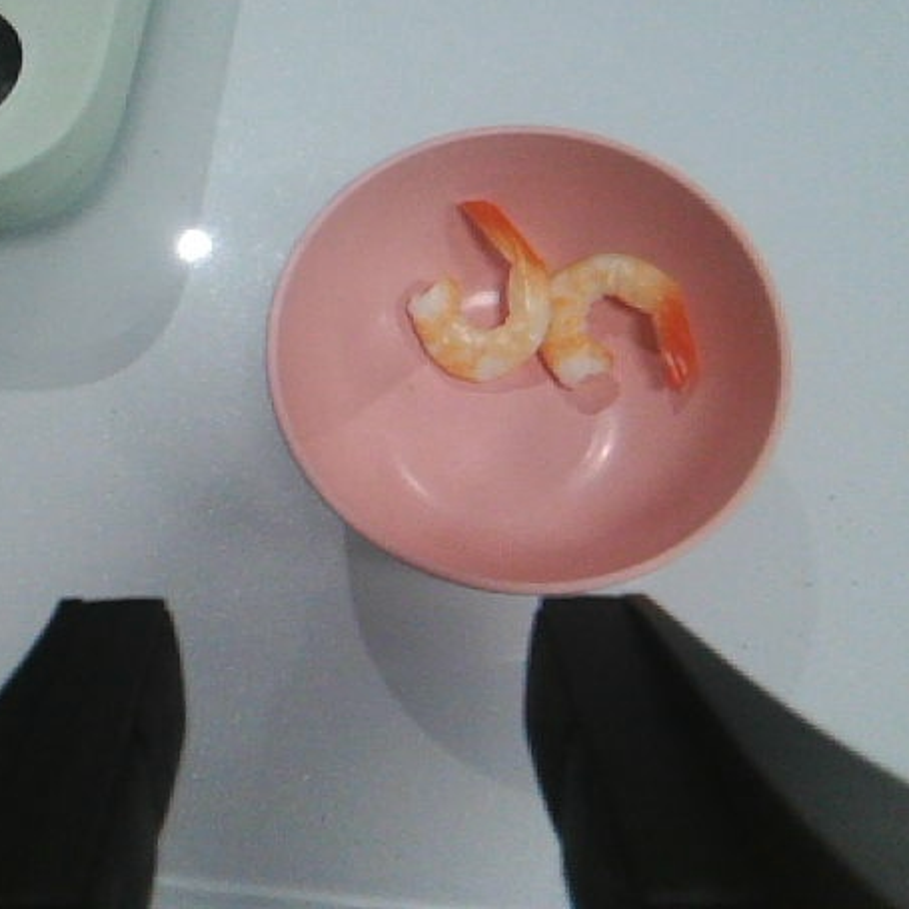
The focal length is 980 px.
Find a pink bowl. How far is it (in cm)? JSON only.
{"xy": [512, 484], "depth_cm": 29.3}
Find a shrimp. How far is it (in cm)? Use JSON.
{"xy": [468, 350], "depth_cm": 30.0}
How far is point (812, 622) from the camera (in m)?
0.286
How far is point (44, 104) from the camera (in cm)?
29.7
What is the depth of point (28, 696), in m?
0.092
